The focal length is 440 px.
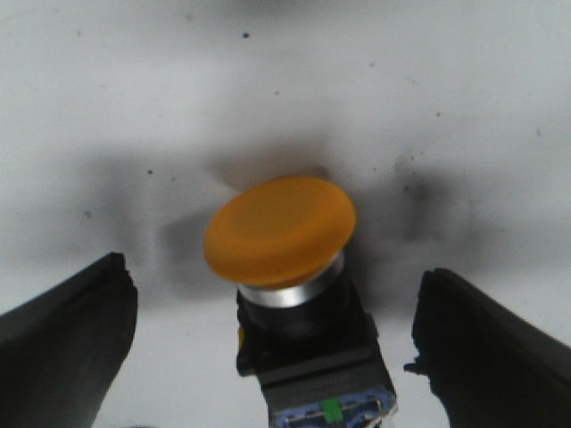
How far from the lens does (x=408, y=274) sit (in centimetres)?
13.7

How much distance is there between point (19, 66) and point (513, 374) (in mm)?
123

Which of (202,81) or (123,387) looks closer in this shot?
(202,81)

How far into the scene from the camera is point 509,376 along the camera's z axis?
7.5cm

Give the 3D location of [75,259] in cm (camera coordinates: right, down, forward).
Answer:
(-6.1, 1.9, 12.7)

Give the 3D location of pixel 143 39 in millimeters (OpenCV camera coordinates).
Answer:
(-34, -37, 105)

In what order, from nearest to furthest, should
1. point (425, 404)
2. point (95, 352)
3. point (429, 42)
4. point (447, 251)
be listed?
1. point (95, 352)
2. point (429, 42)
3. point (447, 251)
4. point (425, 404)

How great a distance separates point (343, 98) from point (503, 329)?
0.065 m

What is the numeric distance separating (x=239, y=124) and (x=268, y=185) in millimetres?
18

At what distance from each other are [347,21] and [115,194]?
0.076m

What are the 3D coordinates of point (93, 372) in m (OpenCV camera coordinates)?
(-0.038, 0.035, 0.088)

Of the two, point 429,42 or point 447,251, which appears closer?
point 429,42

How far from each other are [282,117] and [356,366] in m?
0.067

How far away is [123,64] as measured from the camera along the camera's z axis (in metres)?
0.107

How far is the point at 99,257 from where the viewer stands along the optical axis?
12.7cm

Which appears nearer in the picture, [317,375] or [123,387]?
[317,375]

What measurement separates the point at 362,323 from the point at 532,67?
0.079 metres

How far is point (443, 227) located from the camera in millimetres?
131

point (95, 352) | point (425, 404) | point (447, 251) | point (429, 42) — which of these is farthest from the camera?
point (425, 404)

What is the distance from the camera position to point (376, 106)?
115 mm

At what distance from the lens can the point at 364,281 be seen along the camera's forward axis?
137mm

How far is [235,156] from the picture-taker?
118 mm

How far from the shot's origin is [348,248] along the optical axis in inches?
5.19
